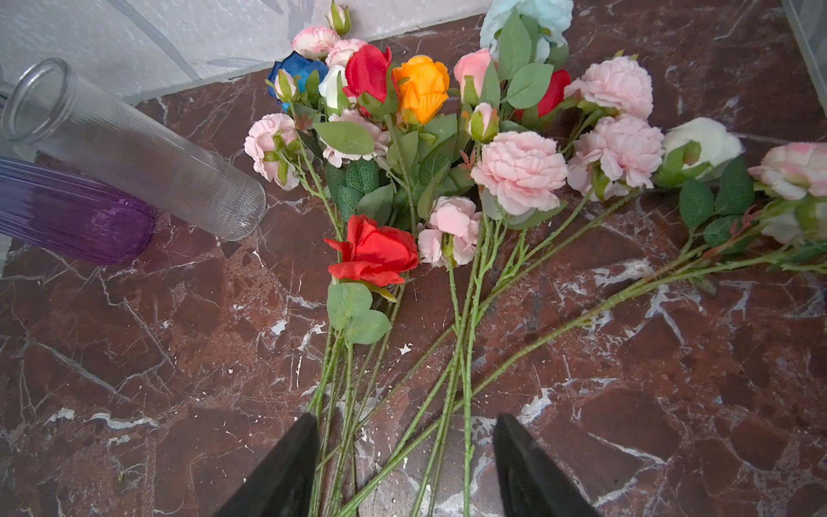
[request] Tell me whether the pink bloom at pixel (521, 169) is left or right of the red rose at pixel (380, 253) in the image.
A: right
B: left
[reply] A: right
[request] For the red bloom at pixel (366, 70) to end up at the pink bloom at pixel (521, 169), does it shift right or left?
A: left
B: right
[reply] B: right
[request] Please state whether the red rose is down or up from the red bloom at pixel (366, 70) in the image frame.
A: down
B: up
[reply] A: down
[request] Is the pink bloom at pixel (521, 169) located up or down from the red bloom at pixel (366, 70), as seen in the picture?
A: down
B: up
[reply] A: down
